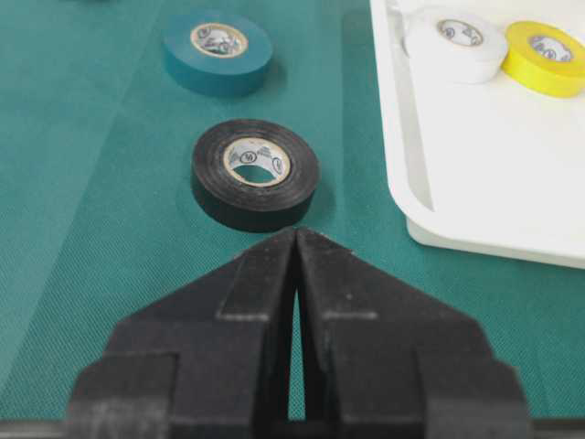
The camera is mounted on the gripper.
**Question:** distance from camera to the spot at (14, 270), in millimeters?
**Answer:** 275

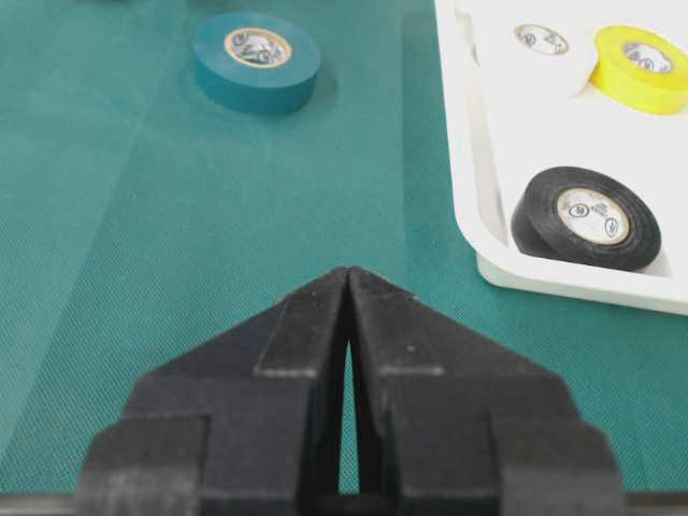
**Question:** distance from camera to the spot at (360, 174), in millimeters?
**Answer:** 366

